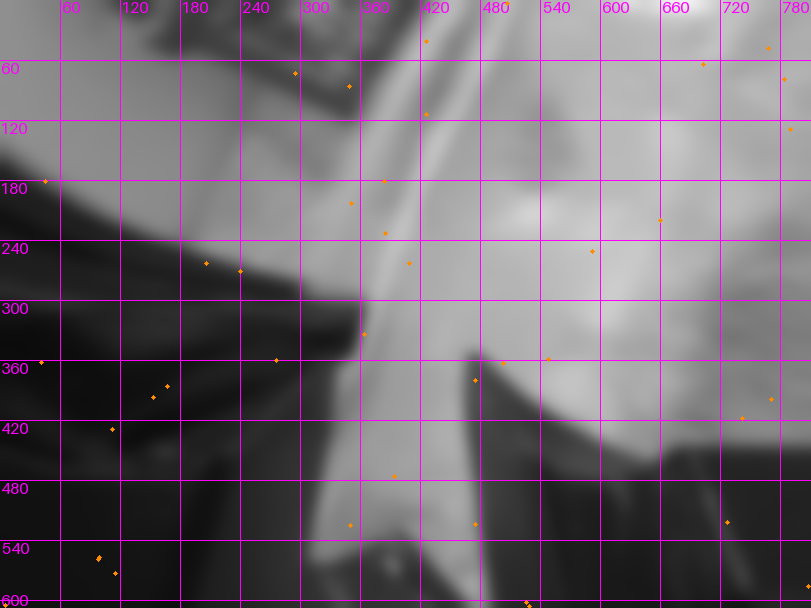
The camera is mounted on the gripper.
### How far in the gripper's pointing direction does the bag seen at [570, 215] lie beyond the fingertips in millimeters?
The fingertips would draw level with the bag seen at [570, 215] after a forward move of 214 mm.

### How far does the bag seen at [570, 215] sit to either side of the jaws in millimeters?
The horizontal offset in the image from the tool tip to the bag seen at [570, 215] is 123 mm right.

